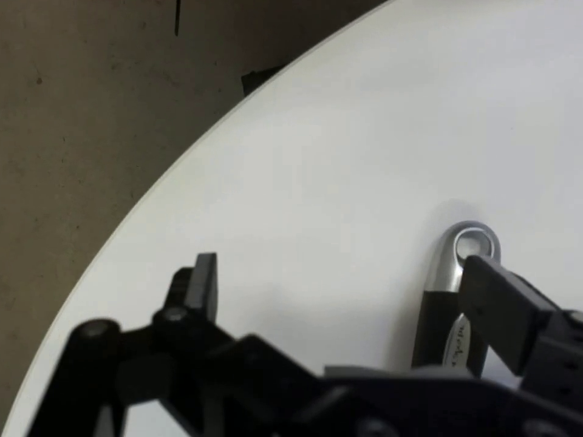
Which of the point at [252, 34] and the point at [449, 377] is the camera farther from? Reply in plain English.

The point at [252, 34].

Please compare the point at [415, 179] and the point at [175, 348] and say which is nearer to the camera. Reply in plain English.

It's the point at [175, 348].

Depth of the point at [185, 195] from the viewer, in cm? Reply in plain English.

23.8 cm.

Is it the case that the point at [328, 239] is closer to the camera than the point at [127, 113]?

Yes

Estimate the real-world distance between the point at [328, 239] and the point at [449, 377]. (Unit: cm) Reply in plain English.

About 12.9 cm apart.

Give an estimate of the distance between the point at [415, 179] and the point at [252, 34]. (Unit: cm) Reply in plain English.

Close to 90.5 cm.

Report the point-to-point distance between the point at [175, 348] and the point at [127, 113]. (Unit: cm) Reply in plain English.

That's roughly 106.6 cm.

